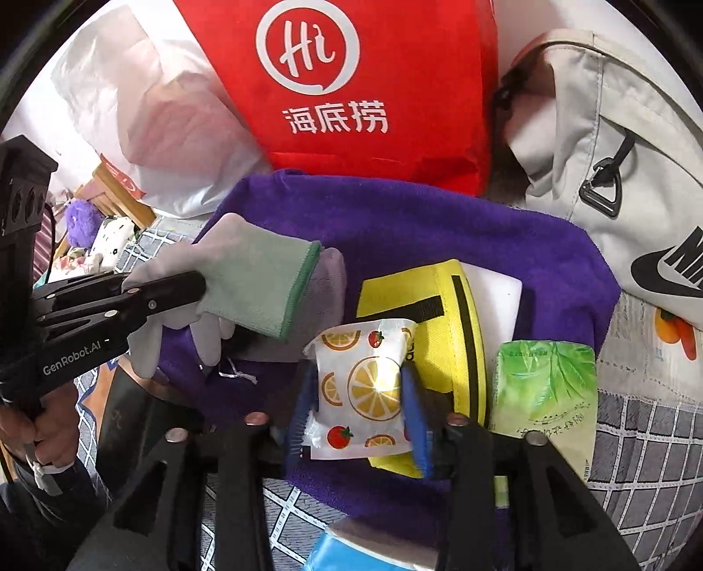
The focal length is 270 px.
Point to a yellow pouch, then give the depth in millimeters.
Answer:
(444,316), 123 millimeters

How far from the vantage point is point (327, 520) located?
0.130 meters

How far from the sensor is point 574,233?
13.7 centimetres

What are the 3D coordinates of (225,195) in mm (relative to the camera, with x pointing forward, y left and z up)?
(275, 155, 122)

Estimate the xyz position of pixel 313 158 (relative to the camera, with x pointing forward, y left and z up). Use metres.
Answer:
(0.227, 0.041, 0.132)

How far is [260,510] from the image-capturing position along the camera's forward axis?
0.044 m

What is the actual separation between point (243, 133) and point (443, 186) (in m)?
0.233

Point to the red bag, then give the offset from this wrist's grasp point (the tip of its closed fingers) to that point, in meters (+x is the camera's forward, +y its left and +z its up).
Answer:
[373, 88], offset (0.010, -0.009, 0.176)

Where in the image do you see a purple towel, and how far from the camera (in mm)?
[440,228], 196 mm

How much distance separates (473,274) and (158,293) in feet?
0.596

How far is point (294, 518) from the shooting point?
13.4 centimetres

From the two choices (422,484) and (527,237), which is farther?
(527,237)

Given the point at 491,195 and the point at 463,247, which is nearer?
the point at 463,247

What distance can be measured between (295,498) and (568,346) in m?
0.184

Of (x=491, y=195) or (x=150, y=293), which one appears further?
(x=491, y=195)

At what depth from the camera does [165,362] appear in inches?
6.87

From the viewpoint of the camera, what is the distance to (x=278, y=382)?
0.177m

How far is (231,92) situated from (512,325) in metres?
0.299

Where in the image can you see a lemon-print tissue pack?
(364, 386)

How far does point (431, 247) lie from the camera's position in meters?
0.197

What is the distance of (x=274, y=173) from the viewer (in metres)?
0.241
